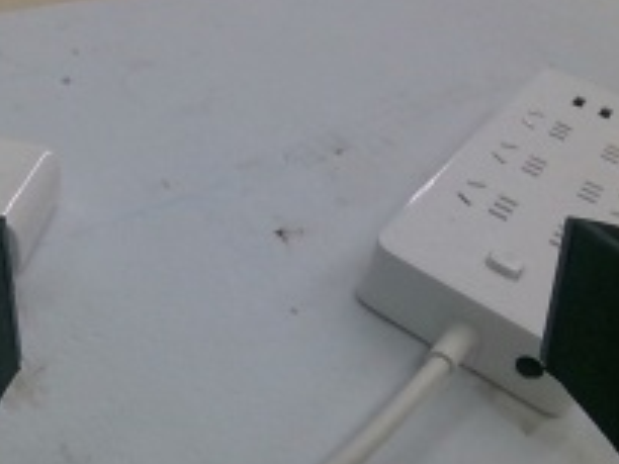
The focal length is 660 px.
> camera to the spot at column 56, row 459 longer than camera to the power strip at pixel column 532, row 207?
No
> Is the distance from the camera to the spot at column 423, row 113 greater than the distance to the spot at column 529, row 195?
Yes
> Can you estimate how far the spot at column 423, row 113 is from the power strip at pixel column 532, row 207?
Looks like 12.9 centimeters.
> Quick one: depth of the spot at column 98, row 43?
Roughly 38.0 centimeters.
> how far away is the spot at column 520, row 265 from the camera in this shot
About 24.3 centimeters from the camera.
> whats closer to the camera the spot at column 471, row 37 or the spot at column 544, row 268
The spot at column 544, row 268, by the look of it.
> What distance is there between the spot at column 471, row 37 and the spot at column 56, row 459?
It's about 42.6 centimeters.
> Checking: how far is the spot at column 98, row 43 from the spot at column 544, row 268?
~27.7 centimeters
